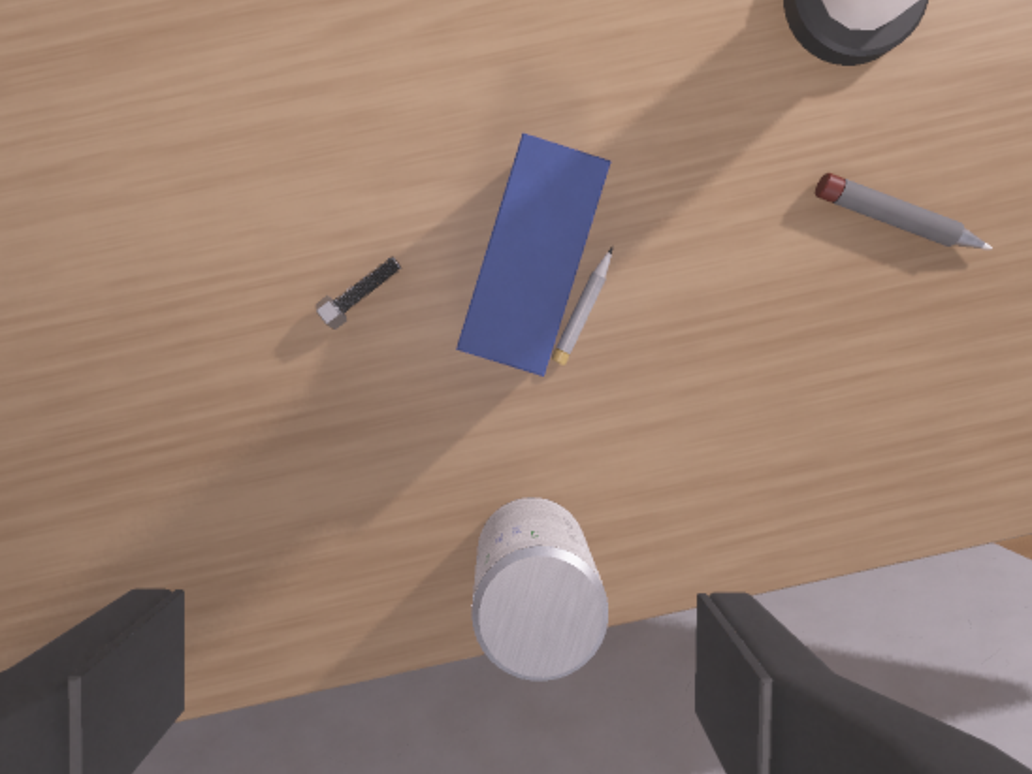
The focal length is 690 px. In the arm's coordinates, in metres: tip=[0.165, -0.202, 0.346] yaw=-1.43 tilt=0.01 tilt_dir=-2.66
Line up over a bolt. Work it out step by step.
Bolt: at (354, 294)
Spot straight below the gripper: (484, 406)
Error right in the picture ≈ -0.086 m
Error up in the picture ≈ 0.076 m
Picture right, in the arm's axes = (cos(yaw), sin(yaw)) = (cos(-1.43), sin(-1.43)) = (0.140, -0.990)
Picture up, in the arm's axes = (-sin(yaw), cos(yaw)) = (0.990, 0.140)
Move = error right · picture right + error up · picture up = -0.086 · (0.140, -0.990) + 0.076 · (0.990, 0.140) = (0.063, 0.096) m
New position = tip + move = (0.165, -0.202) + (0.063, 0.096) = (0.228, -0.106) m
Distance to move = √(0.063² + 0.096²) = 0.115 m
Lined up to begin with (within 0.02 m)? 0.115 ≥ 0.02, so no
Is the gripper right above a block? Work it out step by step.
Block: at (533, 255)
Spot straight below the gripper: (484, 406)
Error right in the picture ≈ 0.029 m
Error up in the picture ≈ 0.098 m
Picture right, in the arm's axes = (cos(yaw), sin(yaw)) = (cos(-1.43), sin(-1.43)) = (0.140, -0.990)
Picture up, in the arm's axes = (-sin(yaw), cos(yaw)) = (0.990, 0.140)
Move = error right · picture right + error up · picture up = 0.029 · (0.140, -0.990) + 0.098 · (0.990, 0.140) = (0.101, -0.015) m
New position = tip + move = (0.165, -0.202) + (0.101, -0.015) = (0.266, -0.217) m
Distance to move = √(0.101² + (-0.015)²) = 0.102 m
Lined up (within 0.02 m)? 0.102 ≥ 0.02, so no
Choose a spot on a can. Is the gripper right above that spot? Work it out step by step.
Can: at (537, 592)
Spot straight below the gripper: (484, 406)
Error right in the picture ≈ 0.031 m
Error up in the picture ≈ -0.085 m
Picture right, in the arm's axes = (cos(yaw), sin(yaw)) = (cos(-1.43), sin(-1.43)) = (0.140, -0.990)
Picture up, in the arm's axes = (-sin(yaw), cos(yaw)) = (0.990, 0.140)
Move = error right · picture right + error up · picture up = 0.031 · (0.140, -0.990) + (-0.085) · (0.990, 0.140) = (-0.080, -0.043) m
New position = tip + move = (0.165, -0.202) + (-0.080, -0.043) = (0.085, -0.245) m
Distance to move = √((-0.080)² + (-0.043)²) = 0.091 m
Lined up (within 0.02 m)? 0.091 ≥ 0.02, so no
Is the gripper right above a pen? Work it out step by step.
Pen: at (582, 311)
Spot straight below the gripper: (484, 406)
Error right in the picture ≈ 0.065 m
Error up in the picture ≈ 0.066 m
Picture right, in the arm's axes = (cos(yaw), sin(yaw)) = (cos(-1.43), sin(-1.43)) = (0.140, -0.990)
Picture up, in the arm's axes = (-sin(yaw), cos(yaw)) = (0.990, 0.140)
Move = error right · picture right + error up · picture up = 0.065 · (0.140, -0.990) + 0.066 · (0.990, 0.140) = (0.074, -0.055) m
New position = tip + move = (0.165, -0.202) + (0.074, -0.055) = (0.239, -0.257) m
Distance to move = √(0.074² + (-0.055)²) = 0.092 m
Lined up (within 0.02 m)? 0.092 ≥ 0.02, so no
